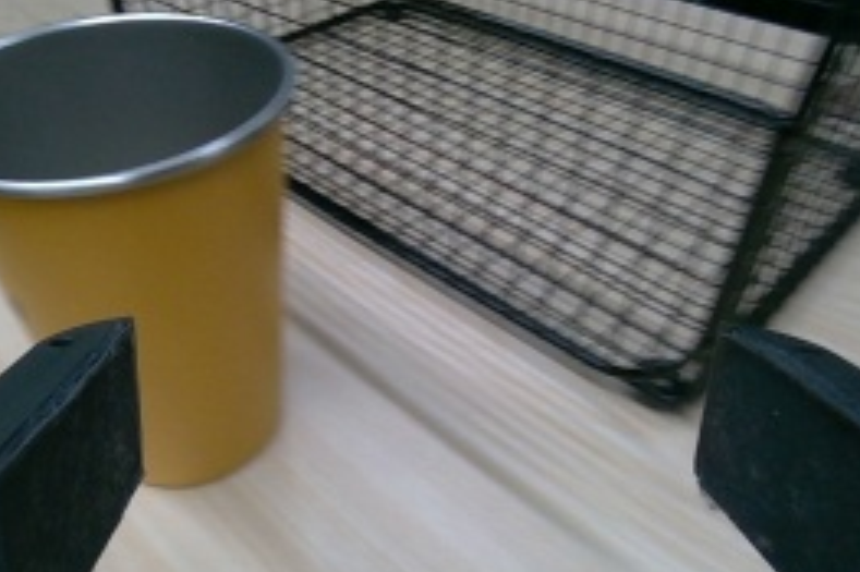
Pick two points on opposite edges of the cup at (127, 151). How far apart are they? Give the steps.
Actual size ≈ 10.8 cm
Edges: (37, 30), (281, 358)
Size in the image = sqrt((281 - 37)^2 + (358 - 30)^2) = 409 px
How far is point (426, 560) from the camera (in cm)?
19.2
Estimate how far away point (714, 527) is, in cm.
19.6
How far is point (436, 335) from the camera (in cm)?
25.4
